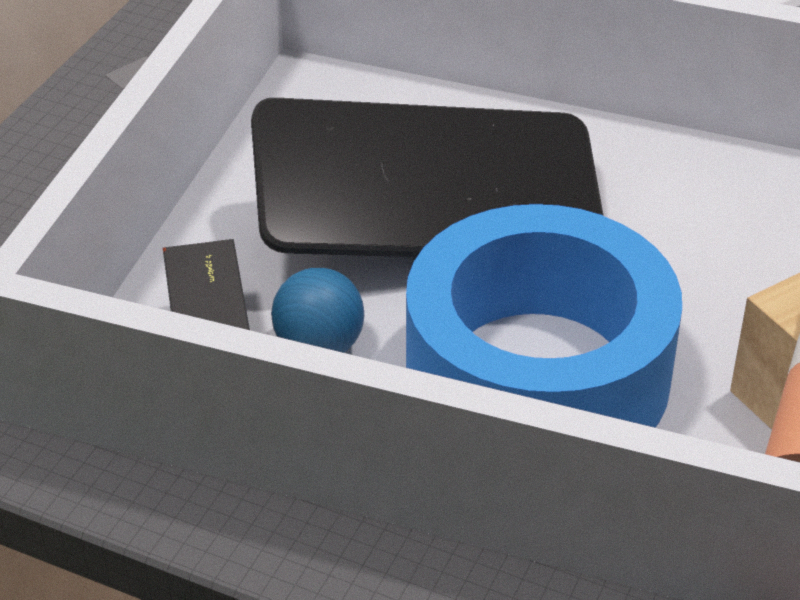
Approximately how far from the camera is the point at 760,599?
632mm

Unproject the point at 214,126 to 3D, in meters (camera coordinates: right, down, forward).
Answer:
(-0.091, -0.085, 0.840)

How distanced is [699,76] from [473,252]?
0.188 meters

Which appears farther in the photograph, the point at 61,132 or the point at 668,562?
the point at 61,132

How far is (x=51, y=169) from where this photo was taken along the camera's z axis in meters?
0.841

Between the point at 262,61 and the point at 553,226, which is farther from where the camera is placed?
the point at 262,61

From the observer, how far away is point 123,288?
77.2 cm

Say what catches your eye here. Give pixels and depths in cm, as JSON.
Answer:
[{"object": "ball", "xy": [318, 310], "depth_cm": 71.1}]

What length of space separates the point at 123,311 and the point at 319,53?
0.290 meters

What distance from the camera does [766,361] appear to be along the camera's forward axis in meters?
0.692

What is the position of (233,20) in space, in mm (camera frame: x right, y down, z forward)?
(-81, -136, 833)

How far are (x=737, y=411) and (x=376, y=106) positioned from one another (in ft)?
0.706

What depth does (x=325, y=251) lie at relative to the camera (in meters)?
0.748

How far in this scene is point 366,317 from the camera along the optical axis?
2.485 feet

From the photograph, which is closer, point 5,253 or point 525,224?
point 5,253

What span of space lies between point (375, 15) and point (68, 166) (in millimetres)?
219

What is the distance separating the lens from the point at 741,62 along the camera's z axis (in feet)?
2.699

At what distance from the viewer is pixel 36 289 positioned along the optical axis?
0.665m
